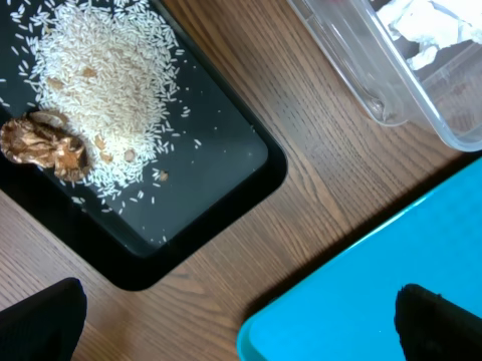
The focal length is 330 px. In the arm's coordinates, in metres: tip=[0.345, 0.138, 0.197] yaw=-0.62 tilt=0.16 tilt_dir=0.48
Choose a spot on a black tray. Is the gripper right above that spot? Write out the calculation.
Black tray: pixel (226, 174)
Where the gripper would land: (225, 149)
Gap right in the picture ≈ 0.000 m
Gap up in the picture ≈ -0.024 m
Picture right, in the arm's axes = (cos(yaw), sin(yaw)) = (cos(-0.62), sin(-0.62)) = (0.814, -0.581)
Picture up, in the arm's axes = (-sin(yaw), cos(yaw)) = (0.581, 0.814)
Move = gap right * picture right + gap up * picture up = 0.000 * (0.814, -0.581) + (-0.024) * (0.581, 0.814) = (-0.014, -0.020) m
Target = tip + move = (0.345, 0.138) + (-0.014, -0.020) = (0.331, 0.118) m
Length of the move = sqrt((-0.014)^2 + (-0.020)^2) = 0.024 m
Lined up (within 0.02 m)? 0.024 >= 0.02, so no
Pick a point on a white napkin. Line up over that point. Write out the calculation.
White napkin: pixel (436, 23)
Where the gripper would land: (225, 149)
Gap right in the picture ≈ 0.148 m
Gap up in the picture ≈ 0.098 m
Picture right, in the arm's axes = (cos(yaw), sin(yaw)) = (cos(-0.62), sin(-0.62)) = (0.814, -0.581)
Picture up, in the arm's axes = (-sin(yaw), cos(yaw)) = (0.581, 0.814)
Move = gap right * picture right + gap up * picture up = 0.148 * (0.814, -0.581) + 0.098 * (0.581, 0.814) = (0.177, -0.006) m
Target = tip + move = (0.345, 0.138) + (0.177, -0.006) = (0.522, 0.132) m
Length of the move = sqrt(0.177^2 + (-0.006)^2) = 0.177 m
Lined up already (within 0.02 m)? 0.177 >= 0.02, so no
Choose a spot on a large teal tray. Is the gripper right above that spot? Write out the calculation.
Large teal tray: pixel (469, 245)
Where the gripper would land: (225, 149)
Gap right in the picture ≈ 0.250 m
Gap up in the picture ≈ -0.103 m
Picture right, in the arm's axes = (cos(yaw), sin(yaw)) = (cos(-0.62), sin(-0.62)) = (0.814, -0.581)
Picture up, in the arm's axes = (-sin(yaw), cos(yaw)) = (0.581, 0.814)
Move = gap right * picture right + gap up * picture up = 0.250 * (0.814, -0.581) + (-0.103) * (0.581, 0.814) = (0.144, -0.229) m
Target = tip + move = (0.345, 0.138) + (0.144, -0.229) = (0.489, -0.091) m
Length of the move = sqrt(0.144^2 + (-0.229)^2) = 0.271 m
Lined up (within 0.02 m)? 0.271 >= 0.02, so no
